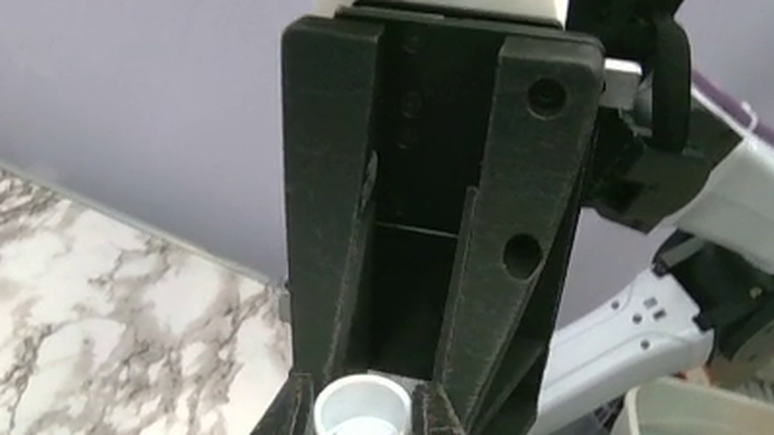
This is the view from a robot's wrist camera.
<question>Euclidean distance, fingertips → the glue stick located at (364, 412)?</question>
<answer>roughly 0.9 cm</answer>
